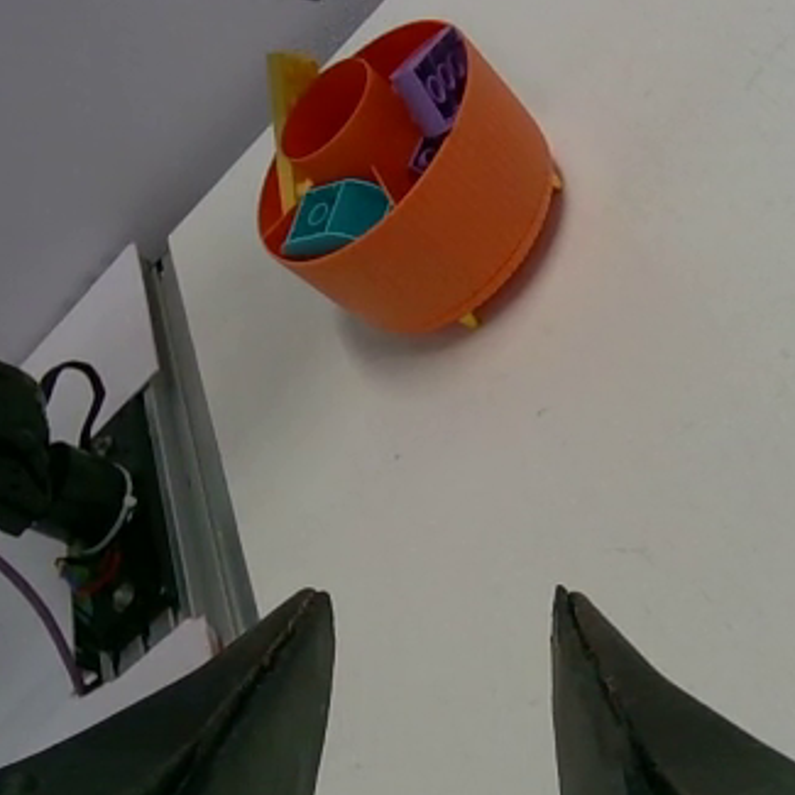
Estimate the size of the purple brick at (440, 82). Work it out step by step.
Real span ≈ 3.1 cm
Endpoints: (417, 52), (459, 107)
Span in pixels = √((459 − 417)² + (107 − 52)²) = 69 px
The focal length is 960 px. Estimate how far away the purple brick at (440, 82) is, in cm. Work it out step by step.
Depth = focal length × real span ÷ span in pixels = 960 × 3.1 ÷ 69 = 43.1 cm
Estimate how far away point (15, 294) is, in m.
0.853
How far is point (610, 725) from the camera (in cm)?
9.2
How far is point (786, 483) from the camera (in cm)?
37.8
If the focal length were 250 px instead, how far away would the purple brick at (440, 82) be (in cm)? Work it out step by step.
Depth = focal length × real span ÷ span in pixels = 250 × 3.1 ÷ 69 = 11.2 cm
